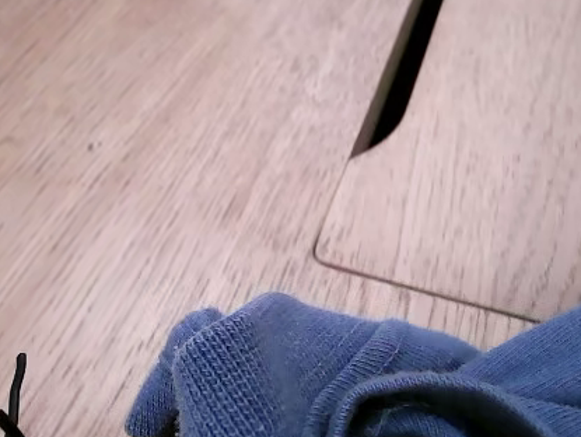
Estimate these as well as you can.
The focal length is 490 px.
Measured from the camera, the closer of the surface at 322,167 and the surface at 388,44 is the surface at 322,167.
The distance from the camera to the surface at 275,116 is 175 millimeters.
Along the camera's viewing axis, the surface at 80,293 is 137 millimeters out.
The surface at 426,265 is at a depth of 133 millimeters.
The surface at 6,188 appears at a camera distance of 164 millimeters.
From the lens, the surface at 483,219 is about 140 millimeters away.
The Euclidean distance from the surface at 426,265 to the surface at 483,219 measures 24 millimeters.
